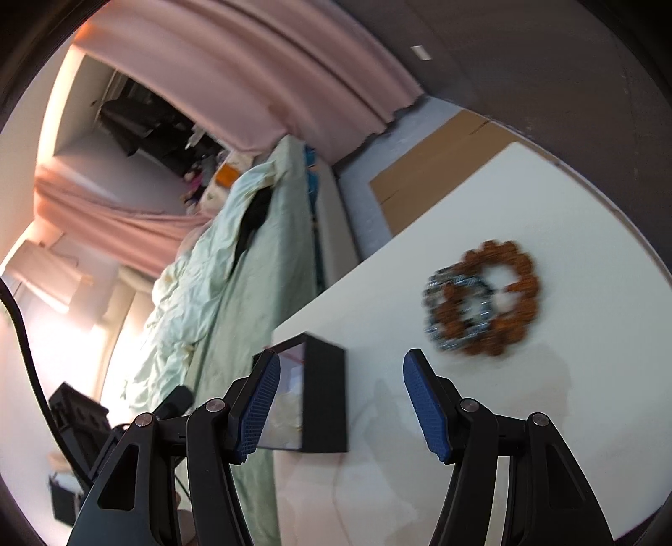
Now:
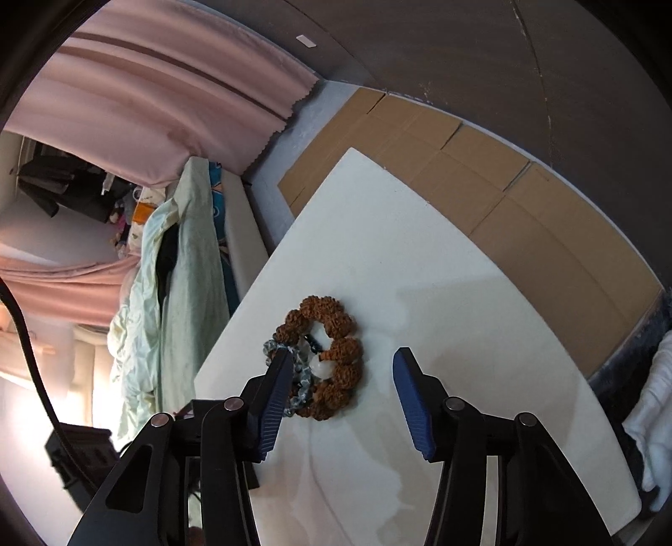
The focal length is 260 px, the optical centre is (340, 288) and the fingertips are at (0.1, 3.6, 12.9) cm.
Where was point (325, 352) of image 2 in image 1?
[510, 286]
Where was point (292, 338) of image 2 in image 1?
[469, 274]
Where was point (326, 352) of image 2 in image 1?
[512, 285]
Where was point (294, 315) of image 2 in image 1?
[472, 254]
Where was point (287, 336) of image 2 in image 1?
[464, 271]
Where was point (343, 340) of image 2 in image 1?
[531, 275]
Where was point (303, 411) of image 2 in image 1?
[473, 345]
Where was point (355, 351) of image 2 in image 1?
[539, 286]
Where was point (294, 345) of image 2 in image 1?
[476, 278]
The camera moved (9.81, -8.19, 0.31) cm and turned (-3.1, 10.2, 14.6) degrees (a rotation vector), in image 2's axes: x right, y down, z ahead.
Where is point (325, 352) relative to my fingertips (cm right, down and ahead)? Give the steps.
In image 1: (510, 286)
Lens distortion: too large to triangulate
Depth: about 17.1 cm
Right of the camera = (x - centre x) * depth / focal length = (325 - 340) * 17.1 / 260 = -1.0 cm
Down from the camera = (y - centre y) * depth / focal length = (352 - 288) * 17.1 / 260 = 4.2 cm
From the fingertips = (right, down, depth) - fingertips = (-1.0, 4.2, 17.1) - (0.1, 3.6, 12.9) = (-1.1, 0.6, 4.2) cm
Between the fingers? no
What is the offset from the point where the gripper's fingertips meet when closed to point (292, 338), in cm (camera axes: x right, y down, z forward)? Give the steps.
In image 1: (469, 274)
Lens distortion: too large to triangulate
Depth: about 19.4 cm
Right of the camera = (x - centre x) * depth / focal length = (292 - 340) * 19.4 / 260 = -3.6 cm
Down from the camera = (y - centre y) * depth / focal length = (338 - 288) * 19.4 / 260 = 3.7 cm
From the fingertips = (right, down, depth) - fingertips = (-3.6, 3.7, 19.4) - (0.1, 3.6, 12.9) = (-3.7, 0.1, 6.5) cm
Between the fingers? no
